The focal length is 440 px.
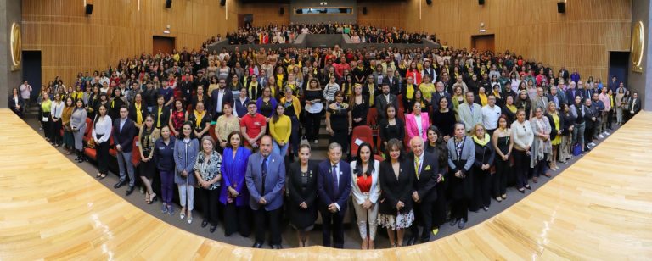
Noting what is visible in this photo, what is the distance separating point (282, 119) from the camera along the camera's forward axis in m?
6.33

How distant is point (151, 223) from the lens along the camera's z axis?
11.8 ft

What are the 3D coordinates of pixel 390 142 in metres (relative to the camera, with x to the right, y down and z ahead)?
(0.71, 0.13, 4.83)

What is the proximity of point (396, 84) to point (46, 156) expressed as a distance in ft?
19.4

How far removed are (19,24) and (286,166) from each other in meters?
12.3

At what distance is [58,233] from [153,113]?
14.7 feet

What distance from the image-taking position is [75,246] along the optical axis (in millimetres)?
2941

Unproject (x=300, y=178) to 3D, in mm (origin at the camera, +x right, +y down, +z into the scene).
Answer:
(-278, 532, 4914)

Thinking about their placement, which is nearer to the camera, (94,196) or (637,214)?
(637,214)

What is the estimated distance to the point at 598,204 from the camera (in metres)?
3.46

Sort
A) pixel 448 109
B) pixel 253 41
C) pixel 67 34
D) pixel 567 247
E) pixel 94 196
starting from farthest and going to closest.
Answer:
pixel 253 41 > pixel 67 34 > pixel 448 109 > pixel 94 196 > pixel 567 247

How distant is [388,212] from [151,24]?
57.2ft

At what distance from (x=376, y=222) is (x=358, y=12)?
27.5 metres

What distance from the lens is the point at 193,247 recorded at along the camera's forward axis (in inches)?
129

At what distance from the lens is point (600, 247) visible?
2760mm

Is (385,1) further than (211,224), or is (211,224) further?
(385,1)

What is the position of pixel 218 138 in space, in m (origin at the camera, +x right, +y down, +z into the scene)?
(-1.56, 0.12, 6.44)

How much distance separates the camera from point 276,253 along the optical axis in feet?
10.5

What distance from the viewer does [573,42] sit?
52.4 feet

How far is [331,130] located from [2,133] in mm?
4871

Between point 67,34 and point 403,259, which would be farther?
point 67,34

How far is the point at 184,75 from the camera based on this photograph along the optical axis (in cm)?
959

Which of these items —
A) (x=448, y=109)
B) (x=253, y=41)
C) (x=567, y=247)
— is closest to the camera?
(x=567, y=247)
